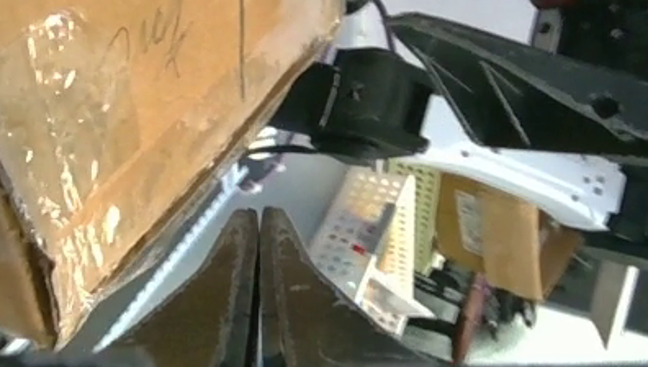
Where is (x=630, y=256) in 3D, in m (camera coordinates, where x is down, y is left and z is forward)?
(0.059, -0.255, 0.619)

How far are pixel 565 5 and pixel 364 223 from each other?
1.871 ft

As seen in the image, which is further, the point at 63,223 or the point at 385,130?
the point at 385,130

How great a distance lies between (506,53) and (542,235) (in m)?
0.995

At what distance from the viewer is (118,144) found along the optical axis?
0.577 feet

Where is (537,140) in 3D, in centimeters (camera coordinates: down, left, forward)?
(-1.8, -8.3, 28.5)

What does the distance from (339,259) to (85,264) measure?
66.6cm

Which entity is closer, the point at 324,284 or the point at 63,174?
the point at 324,284

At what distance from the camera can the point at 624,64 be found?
283 millimetres

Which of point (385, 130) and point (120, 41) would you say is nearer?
point (120, 41)

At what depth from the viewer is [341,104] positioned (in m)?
0.533

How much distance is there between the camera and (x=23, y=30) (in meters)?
0.135

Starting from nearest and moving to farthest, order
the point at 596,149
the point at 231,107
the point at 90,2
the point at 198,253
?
the point at 90,2 → the point at 231,107 → the point at 596,149 → the point at 198,253

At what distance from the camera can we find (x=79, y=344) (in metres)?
0.459

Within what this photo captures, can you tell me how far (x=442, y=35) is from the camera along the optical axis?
0.821 ft

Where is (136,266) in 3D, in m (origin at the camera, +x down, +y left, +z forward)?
(0.023, 0.053, 0.198)

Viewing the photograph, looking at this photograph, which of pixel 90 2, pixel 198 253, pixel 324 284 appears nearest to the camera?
pixel 324 284

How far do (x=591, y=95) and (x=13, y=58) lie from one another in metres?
0.193

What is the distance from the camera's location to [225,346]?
3.03 inches

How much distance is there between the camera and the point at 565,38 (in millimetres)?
311

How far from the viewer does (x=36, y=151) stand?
147 mm

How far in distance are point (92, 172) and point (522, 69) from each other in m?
0.155

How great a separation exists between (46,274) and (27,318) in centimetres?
1.4
